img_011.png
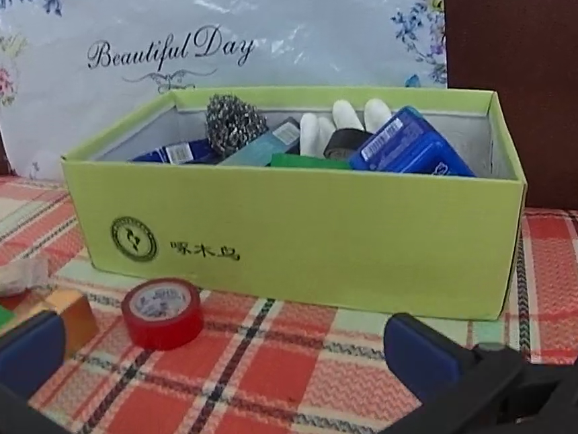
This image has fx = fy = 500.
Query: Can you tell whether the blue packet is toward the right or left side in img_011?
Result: right
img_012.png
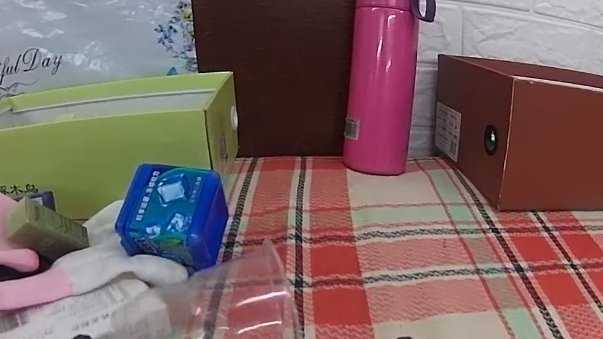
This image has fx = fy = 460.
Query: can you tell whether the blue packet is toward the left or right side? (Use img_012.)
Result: left
